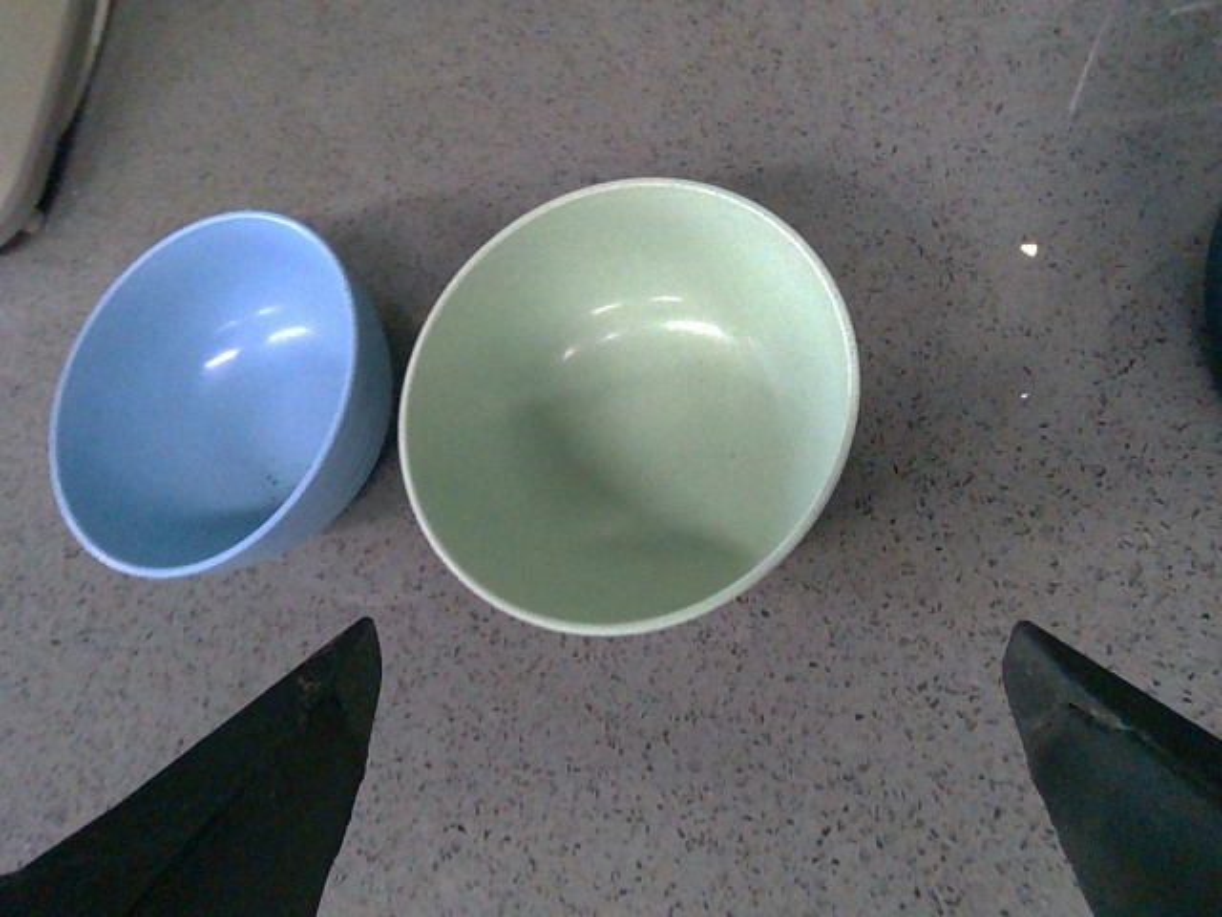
<question>The blue bowl @ (x=222, y=409) is where the green bowl @ (x=634, y=383) has to end up. Which way does it move, left or right?</question>
<answer>left</answer>
<question>Looking at this image, is the blue bowl @ (x=222, y=409) narrow enough for a gripper whose fingers open to 10 cm? Yes or no?</question>
<answer>no</answer>
<question>Does the width of the green bowl @ (x=634, y=383) fall short of 9 cm? Yes or no?</question>
<answer>no</answer>
